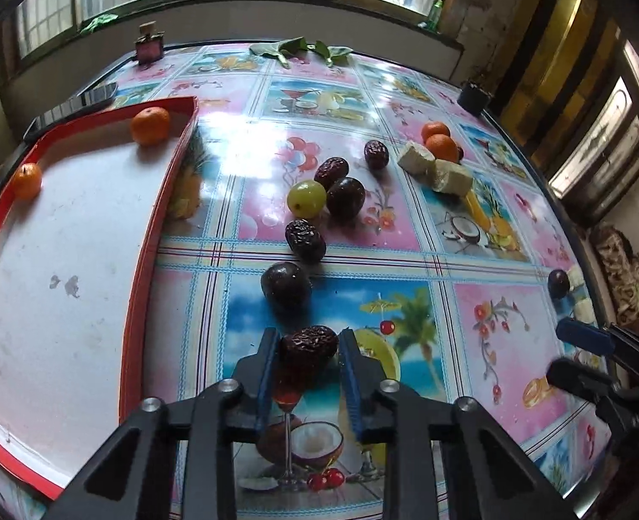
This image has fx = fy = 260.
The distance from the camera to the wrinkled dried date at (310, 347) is 0.113 m.
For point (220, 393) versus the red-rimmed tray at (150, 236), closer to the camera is point (220, 393).
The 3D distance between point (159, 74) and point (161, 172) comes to 0.291 m.
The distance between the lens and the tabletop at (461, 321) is 0.153 m.
